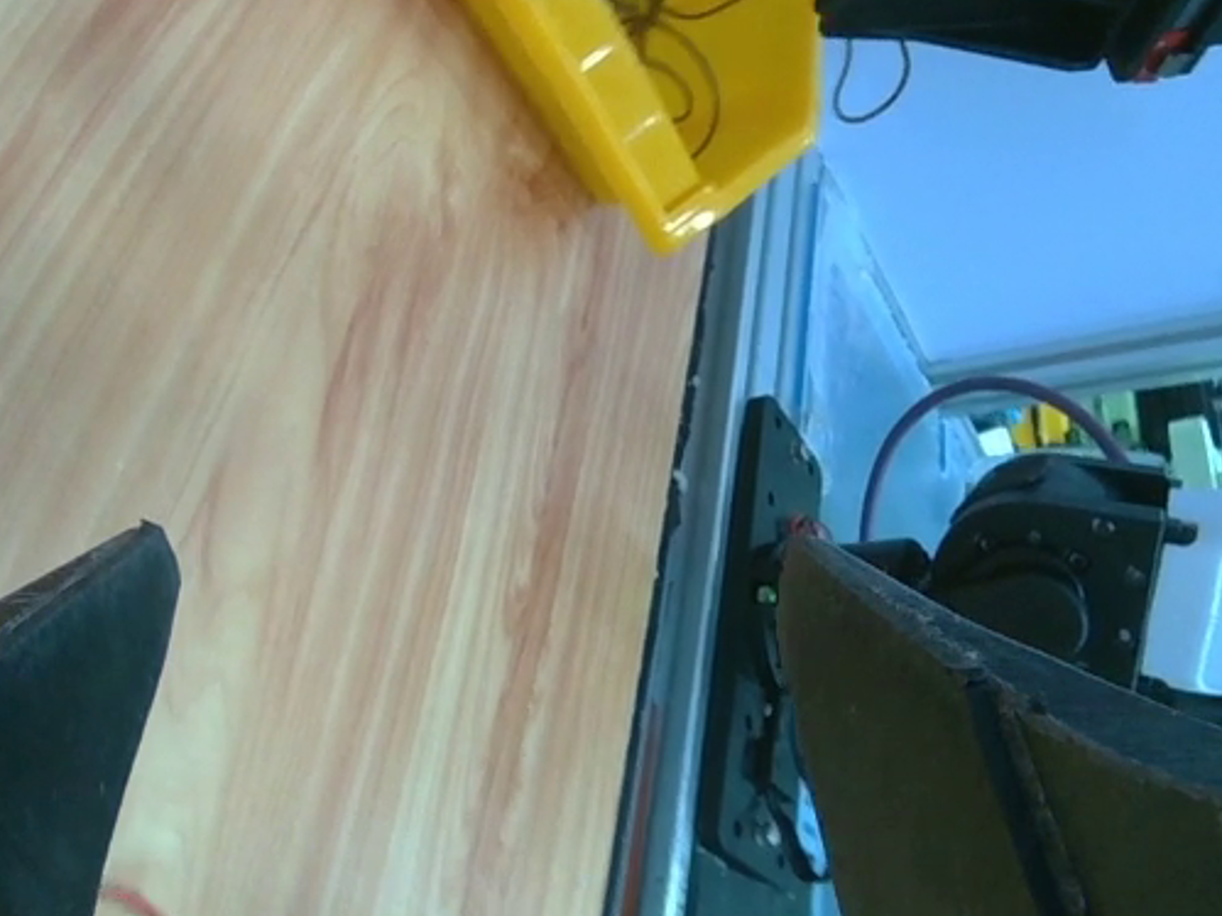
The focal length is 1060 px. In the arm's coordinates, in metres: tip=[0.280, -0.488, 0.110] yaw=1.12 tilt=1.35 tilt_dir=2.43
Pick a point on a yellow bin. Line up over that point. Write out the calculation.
Yellow bin: at (704, 140)
Spot straight below the gripper: (105, 622)
Gap right in the image: about 0.188 m
Gap up in the image: about 0.193 m
Image right, in the arm's axes = (cos(yaw), sin(yaw)) = (cos(1.12), sin(1.12)) = (0.436, 0.900)
Image up, in the arm's axes = (-sin(yaw), cos(yaw)) = (-0.900, 0.436)
Move = gap right * image right + gap up * image up = 0.188 * (0.436, 0.900) + 0.193 * (-0.900, 0.436) = (-0.092, 0.253) m
Goal = tip + move = (0.280, -0.488) + (-0.092, 0.253) = (0.188, -0.235) m
Length of the move = sqrt((-0.092)^2 + 0.253^2) = 0.269 m
Already lined up (within 0.02 m)? 0.269 >= 0.02, so no
